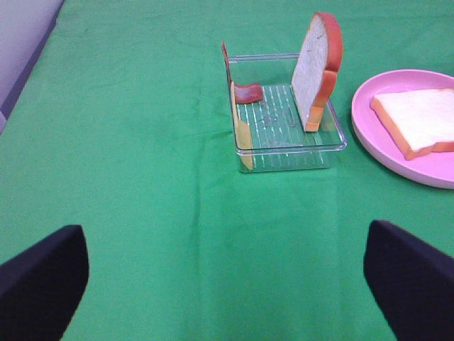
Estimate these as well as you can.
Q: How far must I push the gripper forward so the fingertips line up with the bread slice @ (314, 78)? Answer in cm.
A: The bread slice @ (314, 78) is 34.6 cm ahead.
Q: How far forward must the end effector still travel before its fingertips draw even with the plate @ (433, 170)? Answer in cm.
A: Still 29.9 cm.
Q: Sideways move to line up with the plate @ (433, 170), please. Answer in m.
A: 0.262 m to the right to line up with the plate @ (433, 170).
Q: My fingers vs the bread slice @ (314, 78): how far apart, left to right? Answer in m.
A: For the bread slice @ (314, 78): 0.118 m to the right.
